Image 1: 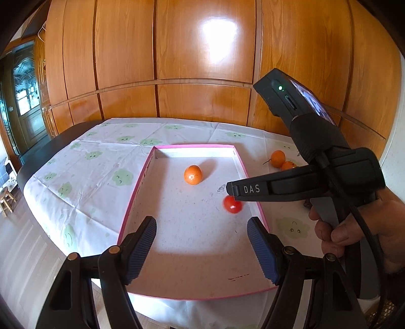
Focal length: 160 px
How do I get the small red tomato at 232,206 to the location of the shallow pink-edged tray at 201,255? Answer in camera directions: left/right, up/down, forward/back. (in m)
Left: 0.045 m, then down: 0.057 m, then back: 0.041 m
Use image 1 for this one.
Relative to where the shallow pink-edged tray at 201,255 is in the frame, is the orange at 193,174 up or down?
Up
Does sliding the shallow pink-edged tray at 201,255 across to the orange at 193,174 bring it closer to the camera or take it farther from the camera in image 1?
Farther
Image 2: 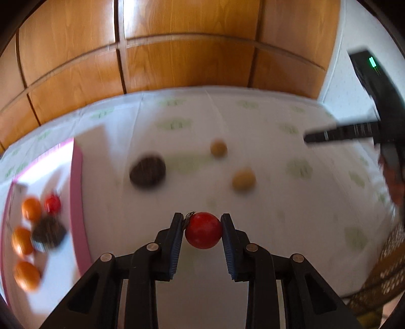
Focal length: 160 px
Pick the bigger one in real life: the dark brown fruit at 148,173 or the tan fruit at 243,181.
The dark brown fruit
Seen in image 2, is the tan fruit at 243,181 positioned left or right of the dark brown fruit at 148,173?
Right
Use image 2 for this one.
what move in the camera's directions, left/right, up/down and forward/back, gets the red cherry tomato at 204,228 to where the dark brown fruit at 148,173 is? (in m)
Left: 0.059 m, then up: 0.039 m, then forward: 0.061 m
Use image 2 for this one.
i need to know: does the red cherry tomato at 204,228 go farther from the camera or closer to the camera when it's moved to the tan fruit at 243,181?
Farther
